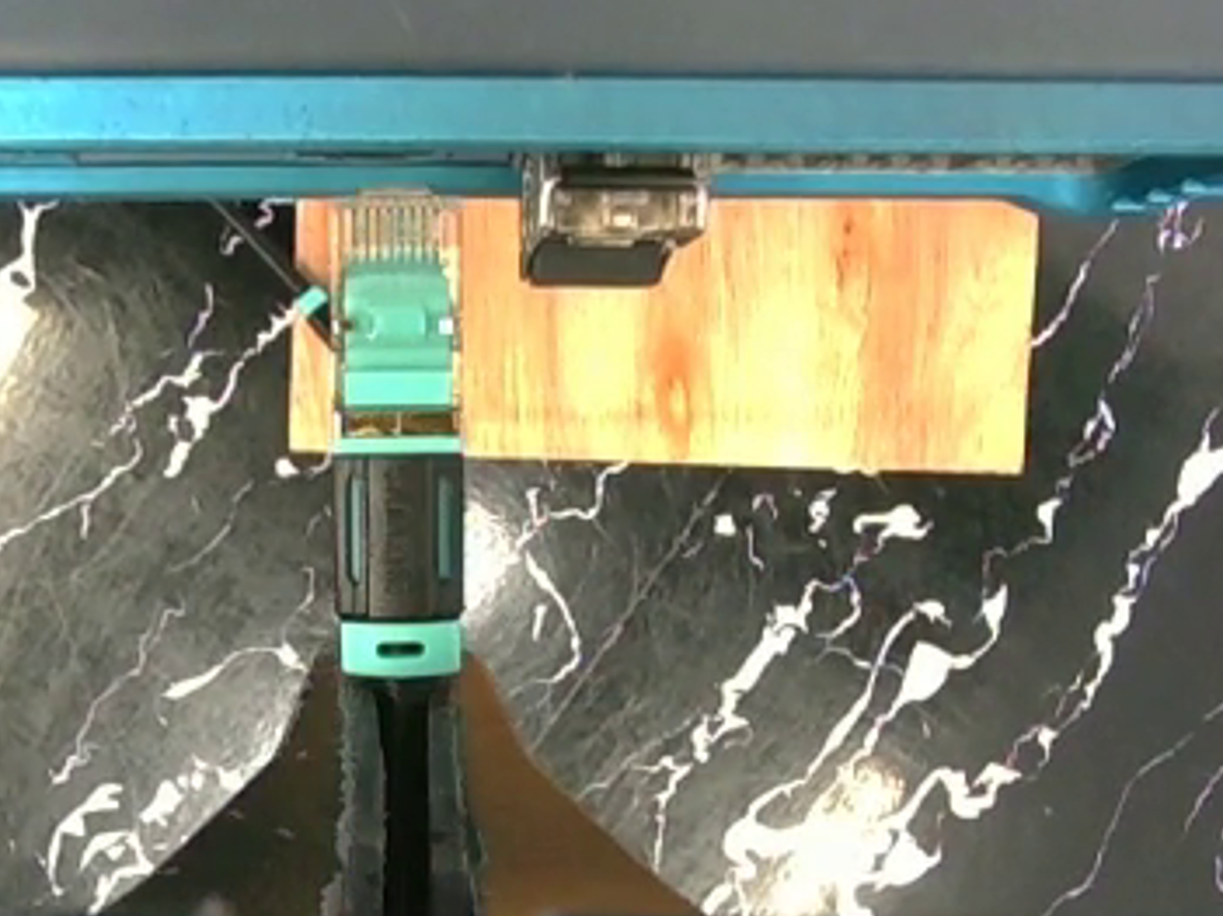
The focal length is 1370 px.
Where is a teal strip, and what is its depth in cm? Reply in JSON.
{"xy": [378, 646], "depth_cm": 12.7}
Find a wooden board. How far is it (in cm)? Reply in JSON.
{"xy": [834, 332], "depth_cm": 40.8}
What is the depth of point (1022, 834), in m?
0.436
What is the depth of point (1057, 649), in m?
0.431
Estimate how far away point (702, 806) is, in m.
0.431
